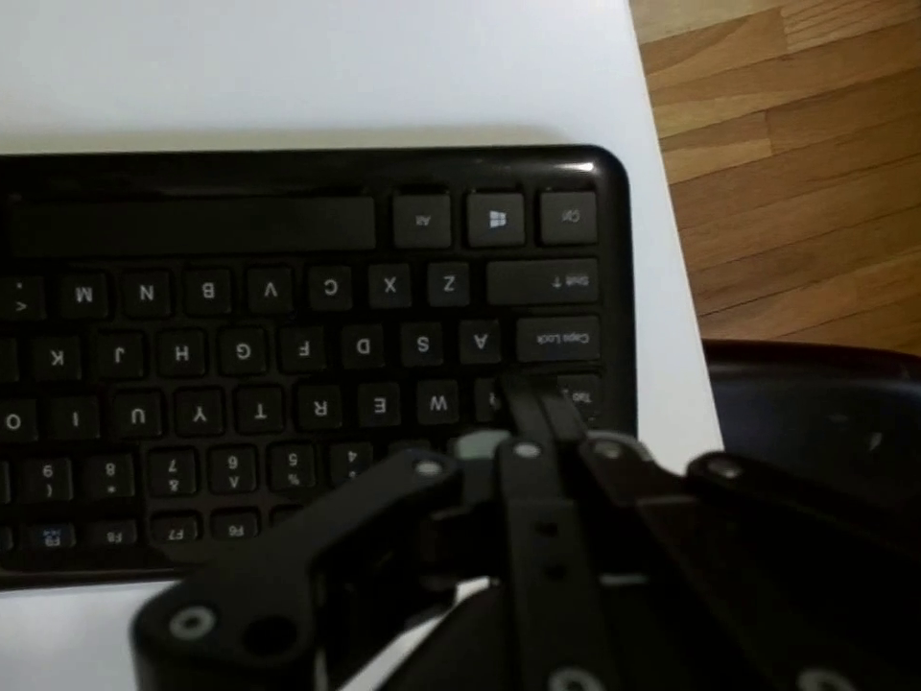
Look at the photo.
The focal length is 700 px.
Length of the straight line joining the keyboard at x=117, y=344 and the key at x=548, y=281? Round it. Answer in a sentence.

The key at x=548, y=281 lies at a distance from the keyboard at x=117, y=344 of about 14cm.

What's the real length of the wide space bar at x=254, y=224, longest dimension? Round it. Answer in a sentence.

Physically, the wide space bar at x=254, y=224 is about 11cm in length.

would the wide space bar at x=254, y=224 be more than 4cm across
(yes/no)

No.

